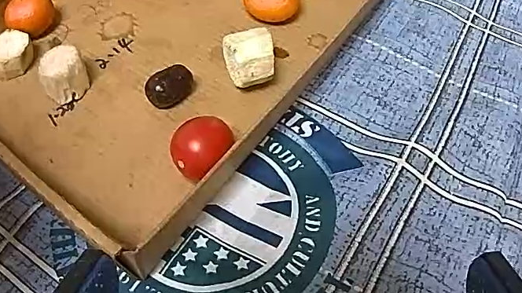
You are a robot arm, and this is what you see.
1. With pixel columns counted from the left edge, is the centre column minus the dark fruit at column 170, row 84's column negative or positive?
positive
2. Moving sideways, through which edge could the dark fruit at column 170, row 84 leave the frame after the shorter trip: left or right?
left
